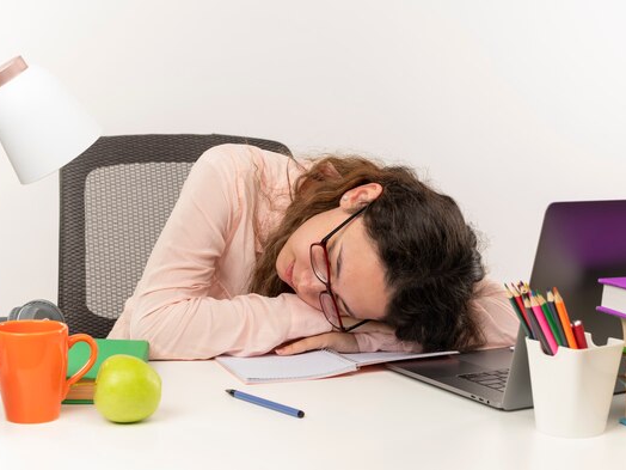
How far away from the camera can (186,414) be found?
44.0 inches

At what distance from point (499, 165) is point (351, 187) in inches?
64.8

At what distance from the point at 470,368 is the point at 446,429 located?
1.00 ft

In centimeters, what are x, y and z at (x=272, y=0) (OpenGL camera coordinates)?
(-13, 75, -288)

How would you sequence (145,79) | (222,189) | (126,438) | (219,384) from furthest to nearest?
(145,79) → (222,189) → (219,384) → (126,438)

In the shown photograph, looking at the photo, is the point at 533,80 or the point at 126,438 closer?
the point at 126,438

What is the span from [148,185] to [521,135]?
1.63 meters

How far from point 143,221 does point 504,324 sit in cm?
83

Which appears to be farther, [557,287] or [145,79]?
[145,79]

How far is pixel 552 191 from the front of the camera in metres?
3.18

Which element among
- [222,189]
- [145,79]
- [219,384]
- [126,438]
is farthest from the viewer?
[145,79]

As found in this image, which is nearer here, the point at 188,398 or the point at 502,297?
the point at 188,398

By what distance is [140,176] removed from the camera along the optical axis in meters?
1.96

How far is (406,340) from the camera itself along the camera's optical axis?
4.88 ft

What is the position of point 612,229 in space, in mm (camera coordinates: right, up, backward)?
(381, 8, -1132)

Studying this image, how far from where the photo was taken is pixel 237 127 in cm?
289

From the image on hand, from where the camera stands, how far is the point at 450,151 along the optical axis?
10.2 ft

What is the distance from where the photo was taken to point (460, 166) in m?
3.12

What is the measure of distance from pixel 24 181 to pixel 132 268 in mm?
916

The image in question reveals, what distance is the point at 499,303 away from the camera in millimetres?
1619

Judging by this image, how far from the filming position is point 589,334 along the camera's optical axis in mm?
1120

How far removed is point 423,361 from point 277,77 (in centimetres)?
167

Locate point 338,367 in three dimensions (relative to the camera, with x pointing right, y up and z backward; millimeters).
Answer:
(38, -198, -1342)
